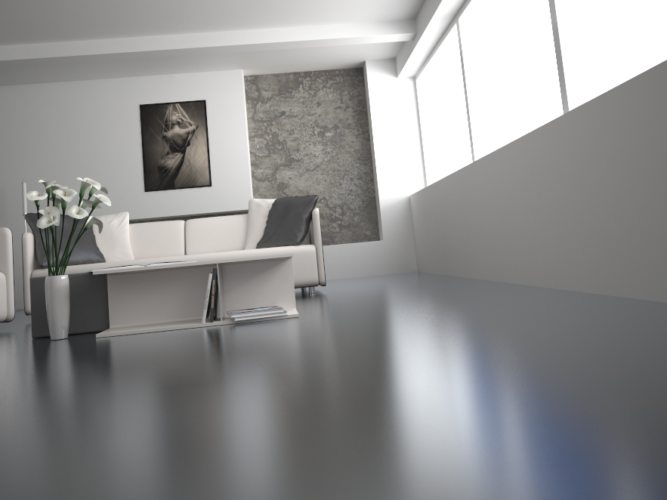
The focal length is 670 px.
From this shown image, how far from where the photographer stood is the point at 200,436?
3.98 feet

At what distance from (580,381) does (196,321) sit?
242 centimetres

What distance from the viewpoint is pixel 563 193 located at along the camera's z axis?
131 inches

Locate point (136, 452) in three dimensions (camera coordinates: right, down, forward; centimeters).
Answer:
(-33, 33, 116)

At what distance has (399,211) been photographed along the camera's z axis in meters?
7.63

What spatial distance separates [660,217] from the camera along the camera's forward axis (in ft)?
8.13

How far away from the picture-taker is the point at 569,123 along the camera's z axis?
124 inches

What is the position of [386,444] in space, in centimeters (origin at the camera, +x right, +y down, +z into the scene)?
(8, 30, 106)

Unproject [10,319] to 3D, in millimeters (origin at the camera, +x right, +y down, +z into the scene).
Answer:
(-2073, 442, 4365)

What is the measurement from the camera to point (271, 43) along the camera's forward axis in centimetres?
626

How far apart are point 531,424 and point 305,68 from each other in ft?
23.3

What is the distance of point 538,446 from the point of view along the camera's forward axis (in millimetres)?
977

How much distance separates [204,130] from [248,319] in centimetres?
467

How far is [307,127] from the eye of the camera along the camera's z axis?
785 cm

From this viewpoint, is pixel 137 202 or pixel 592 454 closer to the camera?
pixel 592 454

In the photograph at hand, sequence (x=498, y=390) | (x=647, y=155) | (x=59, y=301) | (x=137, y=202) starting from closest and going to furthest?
(x=498, y=390), (x=647, y=155), (x=59, y=301), (x=137, y=202)

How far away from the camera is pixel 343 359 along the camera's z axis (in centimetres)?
192

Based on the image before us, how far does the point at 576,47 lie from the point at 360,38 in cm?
307

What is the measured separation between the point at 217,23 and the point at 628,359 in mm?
5314

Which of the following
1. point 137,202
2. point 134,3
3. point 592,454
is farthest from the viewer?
point 137,202

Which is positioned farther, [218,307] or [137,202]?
[137,202]

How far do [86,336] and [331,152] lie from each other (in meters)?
4.91

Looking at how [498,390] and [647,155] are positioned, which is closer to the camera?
[498,390]
